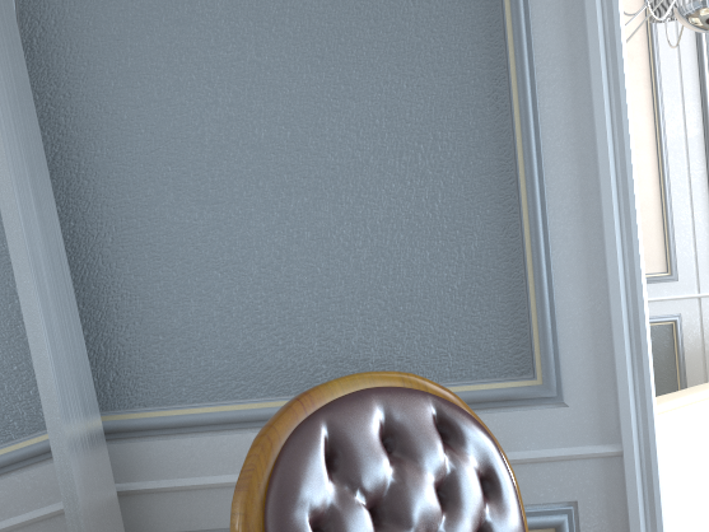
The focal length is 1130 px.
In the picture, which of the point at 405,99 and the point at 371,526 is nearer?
the point at 371,526

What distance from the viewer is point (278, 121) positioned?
68.2 inches

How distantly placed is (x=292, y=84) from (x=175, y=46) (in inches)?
7.5

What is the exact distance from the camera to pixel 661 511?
5.83 feet

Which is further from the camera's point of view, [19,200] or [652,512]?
[652,512]

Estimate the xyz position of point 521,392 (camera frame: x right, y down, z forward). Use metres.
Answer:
(0.25, 0.19, 1.74)

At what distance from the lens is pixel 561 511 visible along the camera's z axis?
1752 millimetres

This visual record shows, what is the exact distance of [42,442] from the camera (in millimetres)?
1334

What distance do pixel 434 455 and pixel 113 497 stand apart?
464 mm

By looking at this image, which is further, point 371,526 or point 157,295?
point 157,295

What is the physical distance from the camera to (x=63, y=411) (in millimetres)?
1424

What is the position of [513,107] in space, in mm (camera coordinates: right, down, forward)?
(238, -239, 1745)

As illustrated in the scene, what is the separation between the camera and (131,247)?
5.65 ft

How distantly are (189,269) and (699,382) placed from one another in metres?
4.22

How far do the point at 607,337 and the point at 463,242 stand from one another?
10.3 inches

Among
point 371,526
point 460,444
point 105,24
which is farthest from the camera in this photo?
point 105,24

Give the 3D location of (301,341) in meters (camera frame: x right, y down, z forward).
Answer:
(-0.08, 0.12, 1.74)

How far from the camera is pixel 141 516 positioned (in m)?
1.72

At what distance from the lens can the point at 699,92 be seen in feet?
17.9

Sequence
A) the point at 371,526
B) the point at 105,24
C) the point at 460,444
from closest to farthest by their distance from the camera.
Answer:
the point at 371,526 → the point at 460,444 → the point at 105,24

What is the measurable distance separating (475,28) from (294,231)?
0.41 m

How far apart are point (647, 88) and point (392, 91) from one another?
397 centimetres

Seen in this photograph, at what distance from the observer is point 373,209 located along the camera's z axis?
5.71 feet
